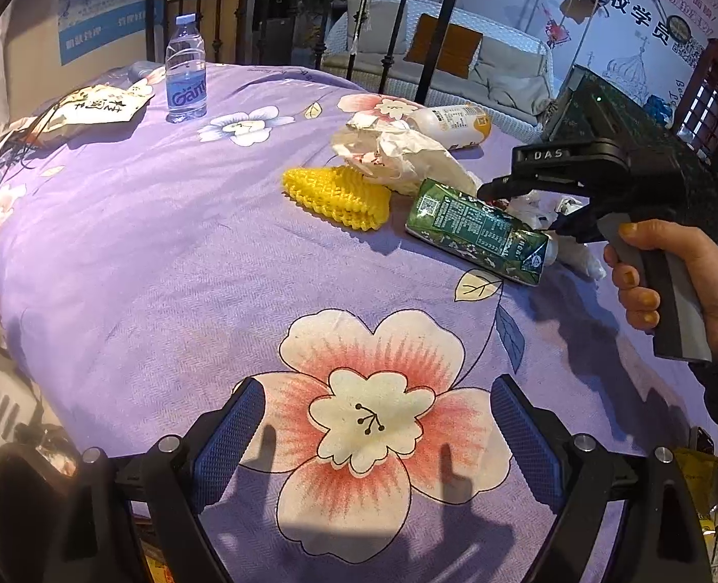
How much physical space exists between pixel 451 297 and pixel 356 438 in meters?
0.127

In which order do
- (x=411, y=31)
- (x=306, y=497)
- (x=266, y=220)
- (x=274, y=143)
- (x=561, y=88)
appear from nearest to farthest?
(x=306, y=497), (x=266, y=220), (x=274, y=143), (x=411, y=31), (x=561, y=88)

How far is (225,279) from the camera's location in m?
0.201

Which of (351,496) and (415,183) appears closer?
(351,496)

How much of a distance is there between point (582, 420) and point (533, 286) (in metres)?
0.126

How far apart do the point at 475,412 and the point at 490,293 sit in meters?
0.107

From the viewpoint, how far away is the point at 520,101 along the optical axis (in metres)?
1.059

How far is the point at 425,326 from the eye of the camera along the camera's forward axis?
20.7 centimetres

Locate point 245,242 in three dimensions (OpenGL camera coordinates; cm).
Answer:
(-8.6, 3.7, -22.5)

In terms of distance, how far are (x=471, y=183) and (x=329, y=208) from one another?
0.114 m

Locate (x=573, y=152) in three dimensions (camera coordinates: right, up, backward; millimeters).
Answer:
(131, 88, -147)

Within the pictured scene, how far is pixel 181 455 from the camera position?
67mm

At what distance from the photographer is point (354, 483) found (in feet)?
0.450

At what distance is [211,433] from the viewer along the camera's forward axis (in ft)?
0.255

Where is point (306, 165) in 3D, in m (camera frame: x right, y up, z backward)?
(-0.055, 0.129, -0.304)

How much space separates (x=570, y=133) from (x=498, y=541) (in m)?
2.278

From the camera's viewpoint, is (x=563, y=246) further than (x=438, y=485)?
Yes

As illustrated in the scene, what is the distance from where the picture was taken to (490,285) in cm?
24.0

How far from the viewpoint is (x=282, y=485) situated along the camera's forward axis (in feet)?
0.423

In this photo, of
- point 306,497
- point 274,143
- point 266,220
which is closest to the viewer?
point 306,497

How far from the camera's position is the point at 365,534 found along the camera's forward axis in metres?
0.122

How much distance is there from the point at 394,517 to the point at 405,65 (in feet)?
5.528

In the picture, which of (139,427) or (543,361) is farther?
(543,361)
